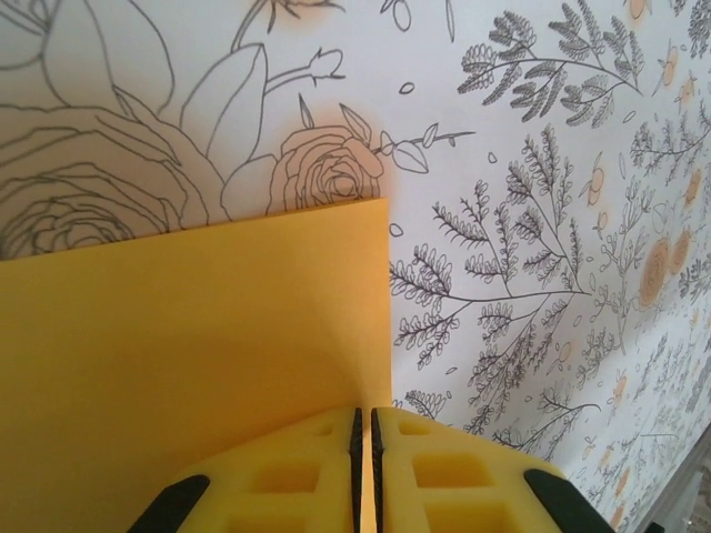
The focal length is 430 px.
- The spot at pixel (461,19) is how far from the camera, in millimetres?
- 95 mm
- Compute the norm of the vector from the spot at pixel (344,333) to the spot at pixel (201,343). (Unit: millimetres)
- 30 mm
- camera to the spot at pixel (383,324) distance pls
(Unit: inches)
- 3.9 in
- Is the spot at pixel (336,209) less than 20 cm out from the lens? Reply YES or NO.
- YES
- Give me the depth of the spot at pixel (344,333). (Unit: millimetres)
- 91 mm
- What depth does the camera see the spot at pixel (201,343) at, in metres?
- 0.072 m
